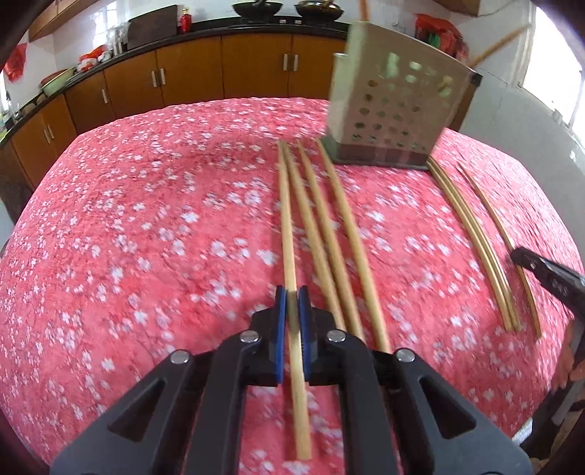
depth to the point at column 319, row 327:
3.4 in.
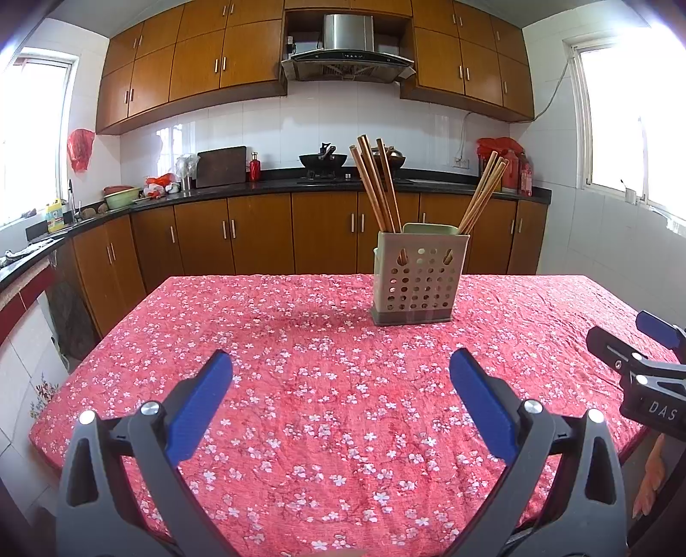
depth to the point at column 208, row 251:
60.3 in.
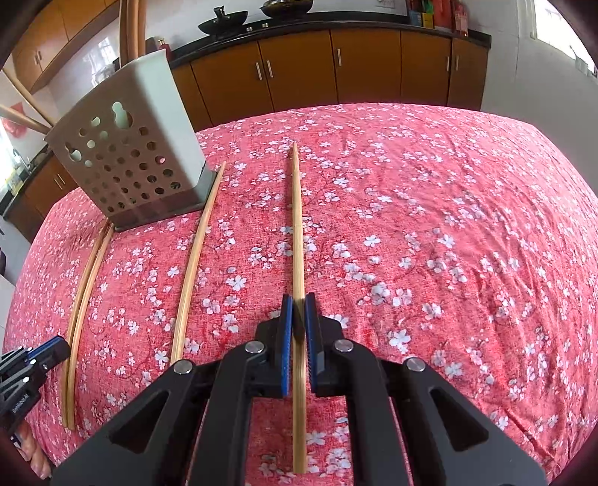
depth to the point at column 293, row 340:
4.6 in.
